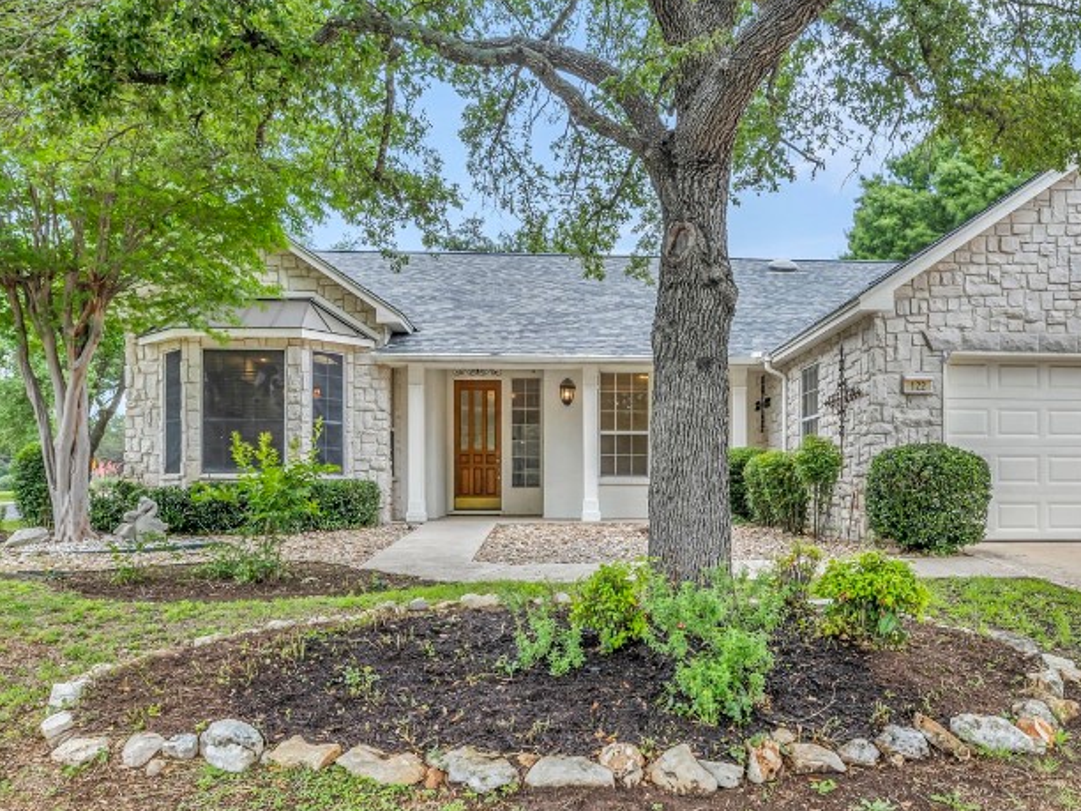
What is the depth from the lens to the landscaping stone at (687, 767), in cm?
276.0
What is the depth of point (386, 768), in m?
2.89
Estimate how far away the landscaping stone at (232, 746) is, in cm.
304.5
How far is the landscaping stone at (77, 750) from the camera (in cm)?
313.3
